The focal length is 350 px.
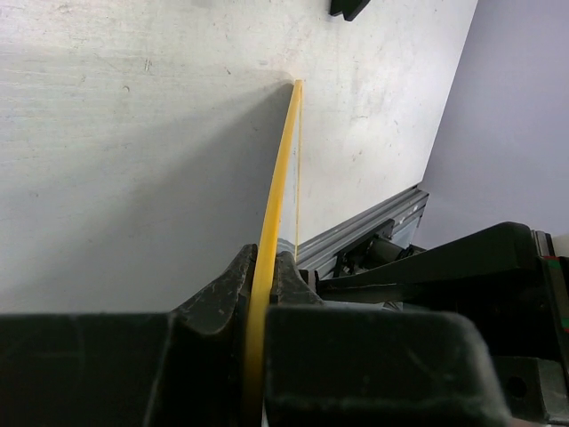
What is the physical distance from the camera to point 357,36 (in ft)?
1.214

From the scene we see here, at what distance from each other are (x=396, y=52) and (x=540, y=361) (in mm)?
426

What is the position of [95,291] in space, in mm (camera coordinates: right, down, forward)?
(-128, 52, 243)

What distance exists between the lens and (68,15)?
6.77 inches

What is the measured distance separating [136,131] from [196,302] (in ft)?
0.553

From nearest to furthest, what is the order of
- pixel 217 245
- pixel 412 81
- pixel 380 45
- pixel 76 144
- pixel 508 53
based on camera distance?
pixel 76 144, pixel 217 245, pixel 380 45, pixel 412 81, pixel 508 53

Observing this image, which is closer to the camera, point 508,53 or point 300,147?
point 300,147

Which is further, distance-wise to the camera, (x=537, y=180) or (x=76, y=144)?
(x=537, y=180)

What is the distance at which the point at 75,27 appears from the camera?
6.93 inches

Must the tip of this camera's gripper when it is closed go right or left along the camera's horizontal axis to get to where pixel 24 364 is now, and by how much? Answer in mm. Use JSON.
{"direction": "left", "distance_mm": 18}

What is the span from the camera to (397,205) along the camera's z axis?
70.9cm

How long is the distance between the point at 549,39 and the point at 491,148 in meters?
0.202

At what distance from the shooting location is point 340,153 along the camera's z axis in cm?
44.0

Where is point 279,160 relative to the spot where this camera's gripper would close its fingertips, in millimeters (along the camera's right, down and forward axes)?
(6, -44, 20)

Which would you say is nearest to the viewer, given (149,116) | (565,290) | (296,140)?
(565,290)

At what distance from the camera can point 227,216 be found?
1.046 feet

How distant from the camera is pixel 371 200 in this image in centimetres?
57.8

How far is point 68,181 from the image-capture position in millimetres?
201

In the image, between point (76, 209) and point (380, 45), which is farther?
point (380, 45)

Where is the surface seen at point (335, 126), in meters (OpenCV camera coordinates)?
(0.067, -0.105, 0.406)

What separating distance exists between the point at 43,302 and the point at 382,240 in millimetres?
521

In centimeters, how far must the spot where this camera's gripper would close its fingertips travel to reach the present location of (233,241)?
19.4

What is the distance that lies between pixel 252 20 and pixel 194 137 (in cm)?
9.7

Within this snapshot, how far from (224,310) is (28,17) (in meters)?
0.173

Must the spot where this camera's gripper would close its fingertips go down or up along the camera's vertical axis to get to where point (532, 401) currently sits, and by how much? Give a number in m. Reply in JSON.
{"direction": "down", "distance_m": 0.047}

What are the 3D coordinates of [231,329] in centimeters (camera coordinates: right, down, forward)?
(-0.9, 2.3, 7.1)

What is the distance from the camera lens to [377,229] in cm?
63.2
